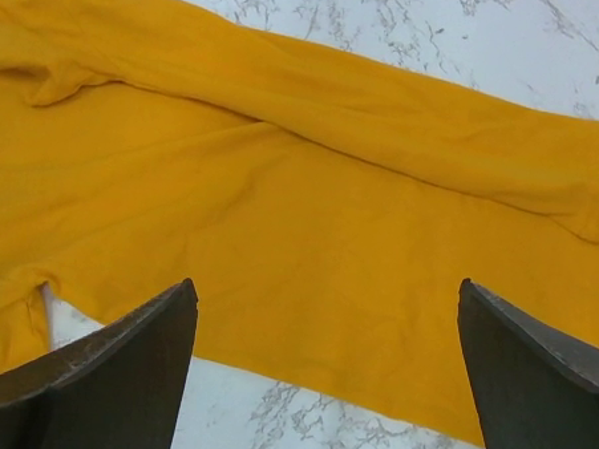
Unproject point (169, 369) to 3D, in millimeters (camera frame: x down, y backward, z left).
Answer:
(35, -127, 31)

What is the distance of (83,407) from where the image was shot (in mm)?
84

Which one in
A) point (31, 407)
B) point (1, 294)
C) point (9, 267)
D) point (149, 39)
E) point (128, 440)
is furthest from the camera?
point (149, 39)

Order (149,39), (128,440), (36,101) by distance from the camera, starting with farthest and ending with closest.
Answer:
(149,39)
(36,101)
(128,440)

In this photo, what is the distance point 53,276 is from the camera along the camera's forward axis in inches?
13.29

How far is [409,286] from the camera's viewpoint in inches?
14.93

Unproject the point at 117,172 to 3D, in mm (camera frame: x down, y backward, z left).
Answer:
(-39, -390, 133)

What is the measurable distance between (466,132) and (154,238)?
0.899 feet

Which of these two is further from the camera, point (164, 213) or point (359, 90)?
point (359, 90)

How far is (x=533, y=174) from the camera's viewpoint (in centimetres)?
41.2

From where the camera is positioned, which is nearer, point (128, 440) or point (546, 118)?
point (128, 440)

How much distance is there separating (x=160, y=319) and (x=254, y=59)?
36.6cm

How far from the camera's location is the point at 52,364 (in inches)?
3.65

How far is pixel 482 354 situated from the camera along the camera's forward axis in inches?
4.85

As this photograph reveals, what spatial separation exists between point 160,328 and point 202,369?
0.771 ft

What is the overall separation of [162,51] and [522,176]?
0.32m

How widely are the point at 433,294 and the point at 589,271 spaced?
0.438 feet

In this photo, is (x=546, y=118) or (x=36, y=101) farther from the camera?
(x=546, y=118)

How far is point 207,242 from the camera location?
378 mm

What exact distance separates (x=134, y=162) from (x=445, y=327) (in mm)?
259

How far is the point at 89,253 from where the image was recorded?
0.35 m

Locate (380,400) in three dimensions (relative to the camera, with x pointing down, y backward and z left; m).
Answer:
(0.117, -0.341, -0.054)

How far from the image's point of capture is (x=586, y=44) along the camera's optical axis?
0.53m
